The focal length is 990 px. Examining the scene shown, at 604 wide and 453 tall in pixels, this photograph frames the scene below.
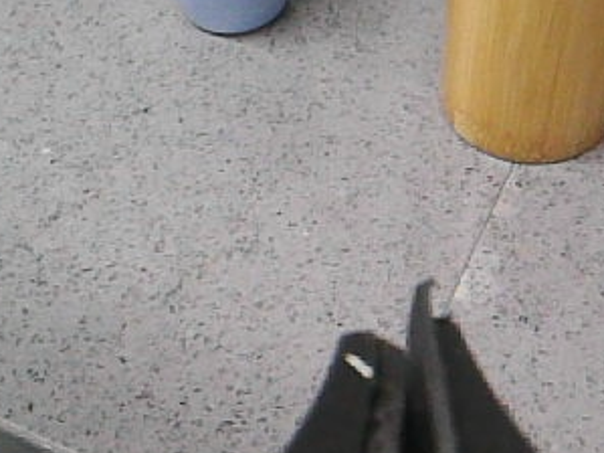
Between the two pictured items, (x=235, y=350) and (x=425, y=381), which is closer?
(x=425, y=381)

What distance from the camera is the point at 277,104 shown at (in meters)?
0.458

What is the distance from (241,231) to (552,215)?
12.9cm

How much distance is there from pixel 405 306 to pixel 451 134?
9.2cm

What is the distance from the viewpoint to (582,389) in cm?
36.2

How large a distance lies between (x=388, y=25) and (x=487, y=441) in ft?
1.367

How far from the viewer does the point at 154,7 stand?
505 millimetres

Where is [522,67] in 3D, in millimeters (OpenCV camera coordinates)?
(87, -62, 382)

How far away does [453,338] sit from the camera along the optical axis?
110 mm

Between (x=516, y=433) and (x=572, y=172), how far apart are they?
0.350m

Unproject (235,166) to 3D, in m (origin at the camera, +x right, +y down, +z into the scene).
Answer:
(-0.029, -0.026, 0.436)

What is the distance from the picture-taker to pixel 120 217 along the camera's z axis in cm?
42.5

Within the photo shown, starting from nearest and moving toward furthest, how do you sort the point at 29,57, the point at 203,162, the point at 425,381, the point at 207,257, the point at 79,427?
1. the point at 425,381
2. the point at 79,427
3. the point at 207,257
4. the point at 203,162
5. the point at 29,57

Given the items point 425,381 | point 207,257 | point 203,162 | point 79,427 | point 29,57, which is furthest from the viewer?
point 29,57

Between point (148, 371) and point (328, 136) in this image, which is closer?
point (148, 371)

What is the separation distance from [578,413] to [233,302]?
0.447ft

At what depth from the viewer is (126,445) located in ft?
1.190

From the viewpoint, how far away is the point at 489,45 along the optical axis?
38.2 cm

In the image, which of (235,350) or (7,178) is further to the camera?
(7,178)

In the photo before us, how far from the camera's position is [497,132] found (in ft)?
1.367

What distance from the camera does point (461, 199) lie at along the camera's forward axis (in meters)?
0.417

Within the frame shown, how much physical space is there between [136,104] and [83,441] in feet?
0.538

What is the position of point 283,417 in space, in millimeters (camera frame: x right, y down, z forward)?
(-6, 67, 364)
